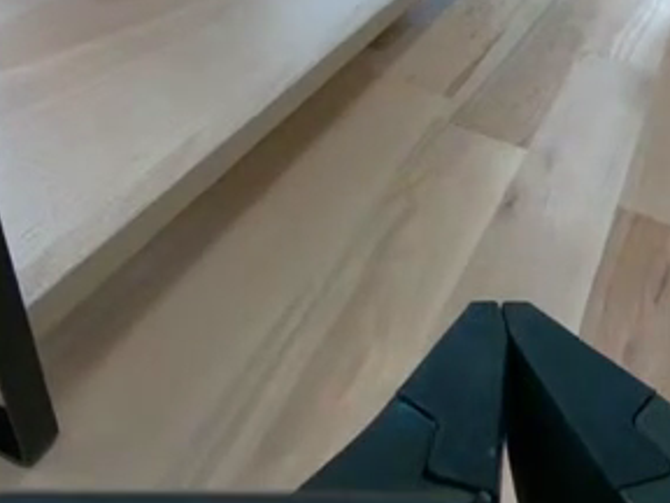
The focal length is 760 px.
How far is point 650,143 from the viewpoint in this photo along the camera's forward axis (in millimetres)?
337

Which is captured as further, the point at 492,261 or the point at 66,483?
the point at 492,261

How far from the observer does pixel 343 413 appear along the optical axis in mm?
216

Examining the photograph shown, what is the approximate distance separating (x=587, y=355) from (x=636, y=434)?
0.02 meters

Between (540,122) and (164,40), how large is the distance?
0.17 m

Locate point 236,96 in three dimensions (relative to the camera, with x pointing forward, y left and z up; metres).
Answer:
(0.253, 0.032, 0.051)

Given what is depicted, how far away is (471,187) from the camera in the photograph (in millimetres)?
300

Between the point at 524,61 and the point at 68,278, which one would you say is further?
the point at 524,61

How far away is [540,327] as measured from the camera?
0.09m

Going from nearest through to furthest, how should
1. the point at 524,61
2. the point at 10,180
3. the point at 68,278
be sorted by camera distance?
the point at 68,278 → the point at 10,180 → the point at 524,61

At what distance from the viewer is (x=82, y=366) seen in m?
0.22

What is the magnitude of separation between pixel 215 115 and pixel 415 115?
122 mm

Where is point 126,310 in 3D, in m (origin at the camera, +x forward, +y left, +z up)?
(0.240, 0.062, -0.017)

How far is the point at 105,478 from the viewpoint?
0.650 ft

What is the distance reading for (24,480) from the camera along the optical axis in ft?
0.65

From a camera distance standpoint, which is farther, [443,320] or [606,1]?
[606,1]

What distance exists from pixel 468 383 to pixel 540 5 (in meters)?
0.42

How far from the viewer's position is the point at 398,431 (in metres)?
0.07

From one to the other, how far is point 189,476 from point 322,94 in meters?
0.20

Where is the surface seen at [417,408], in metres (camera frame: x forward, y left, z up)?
(0.072, -0.008, -0.015)

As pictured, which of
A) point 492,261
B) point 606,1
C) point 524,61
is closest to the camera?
point 492,261

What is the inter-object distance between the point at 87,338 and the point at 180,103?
0.253ft

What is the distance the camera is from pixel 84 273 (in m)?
0.19
